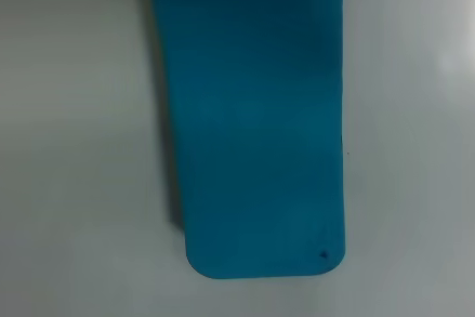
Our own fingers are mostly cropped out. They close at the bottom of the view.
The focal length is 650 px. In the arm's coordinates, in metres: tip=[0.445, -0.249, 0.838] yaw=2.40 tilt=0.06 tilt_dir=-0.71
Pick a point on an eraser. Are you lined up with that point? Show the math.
Eraser: at (249, 93)
Spot straight below the gripper: (267, 140)
Error right in the picture ≈ -0.005 m
Error up in the picture ≈ 0.014 m
Picture right, in the arm's axes = (cos(yaw), sin(yaw)) = (cos(2.40), sin(2.40)) = (-0.737, 0.675)
Picture up, in the arm's axes = (-sin(yaw), cos(yaw)) = (-0.675, -0.737)
Move = error right × picture right + error up × picture up = -0.005 × (-0.737, 0.675) + 0.014 × (-0.675, -0.737) = (-0.006, -0.014) m
New position = tip + move = (0.445, -0.249) + (-0.006, -0.014) = (0.439, -0.263) m
Length of the move = √((-0.006)² + (-0.014)²) = 0.015 m
Lined up (within 0.02 m)? 0.015 < 0.02, so yes
